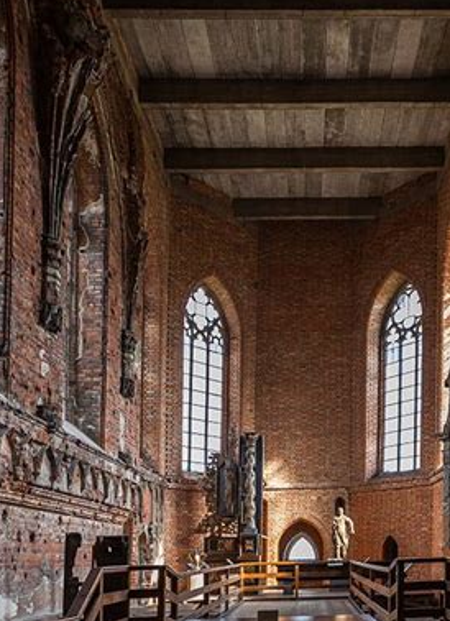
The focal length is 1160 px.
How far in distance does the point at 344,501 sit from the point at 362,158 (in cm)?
793

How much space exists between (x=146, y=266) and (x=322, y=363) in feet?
22.6

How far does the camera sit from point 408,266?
940 inches

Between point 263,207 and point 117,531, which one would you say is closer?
point 117,531

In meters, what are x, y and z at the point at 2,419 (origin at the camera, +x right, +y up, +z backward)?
(-2.03, -1.00, -10.69)

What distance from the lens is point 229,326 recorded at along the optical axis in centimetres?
2576

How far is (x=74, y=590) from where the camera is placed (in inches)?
397

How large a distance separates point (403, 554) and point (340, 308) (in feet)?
18.9

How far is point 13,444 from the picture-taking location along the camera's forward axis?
36.6ft

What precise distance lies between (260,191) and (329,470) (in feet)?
20.8

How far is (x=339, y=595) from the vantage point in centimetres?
1888

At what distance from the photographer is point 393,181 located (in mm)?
23738

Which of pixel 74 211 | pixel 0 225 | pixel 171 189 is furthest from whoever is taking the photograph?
pixel 171 189

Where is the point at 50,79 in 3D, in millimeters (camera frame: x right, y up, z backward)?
(-1872, 2473, -12457)

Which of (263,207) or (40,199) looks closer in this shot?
(40,199)

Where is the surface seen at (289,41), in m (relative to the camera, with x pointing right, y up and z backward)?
(0.97, 4.00, -17.17)

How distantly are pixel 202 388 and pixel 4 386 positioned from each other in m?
14.3

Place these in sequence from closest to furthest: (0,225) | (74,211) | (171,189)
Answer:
(0,225) < (74,211) < (171,189)

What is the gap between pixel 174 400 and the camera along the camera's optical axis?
2368 cm

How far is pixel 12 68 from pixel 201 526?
12637mm

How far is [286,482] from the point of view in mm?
25815

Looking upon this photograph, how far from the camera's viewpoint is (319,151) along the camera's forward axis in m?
21.5

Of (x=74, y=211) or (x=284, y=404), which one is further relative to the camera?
(x=284, y=404)
